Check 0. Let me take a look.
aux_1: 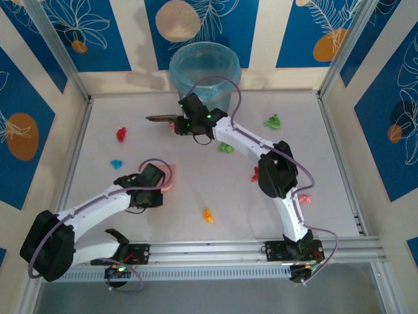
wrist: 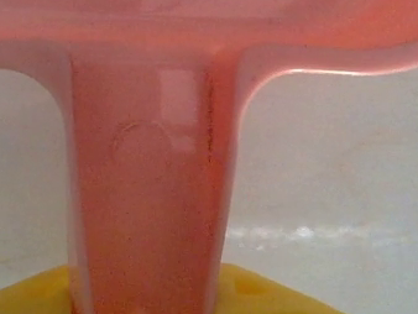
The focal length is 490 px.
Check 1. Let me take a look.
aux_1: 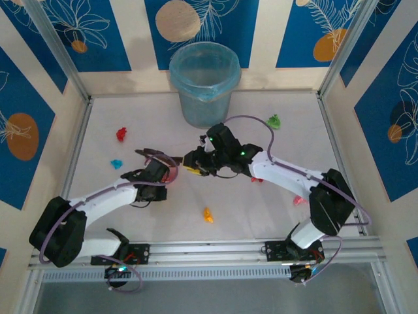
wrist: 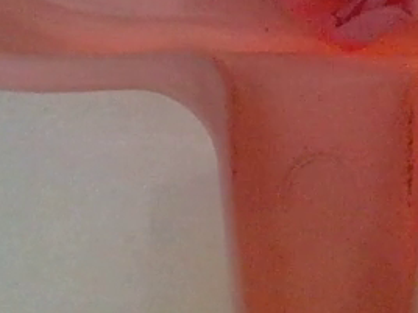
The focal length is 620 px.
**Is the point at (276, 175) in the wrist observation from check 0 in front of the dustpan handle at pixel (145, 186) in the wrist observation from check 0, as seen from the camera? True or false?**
false

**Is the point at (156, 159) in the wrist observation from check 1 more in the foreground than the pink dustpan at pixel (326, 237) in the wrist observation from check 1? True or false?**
false

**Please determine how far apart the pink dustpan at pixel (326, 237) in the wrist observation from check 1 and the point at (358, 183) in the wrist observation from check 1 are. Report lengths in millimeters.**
8 millimeters

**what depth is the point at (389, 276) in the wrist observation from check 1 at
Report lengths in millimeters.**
72 millimeters

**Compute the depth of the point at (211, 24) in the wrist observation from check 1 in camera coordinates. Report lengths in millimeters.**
97 millimeters

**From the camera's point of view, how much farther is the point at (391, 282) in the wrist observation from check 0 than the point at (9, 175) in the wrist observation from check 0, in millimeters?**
28 millimeters

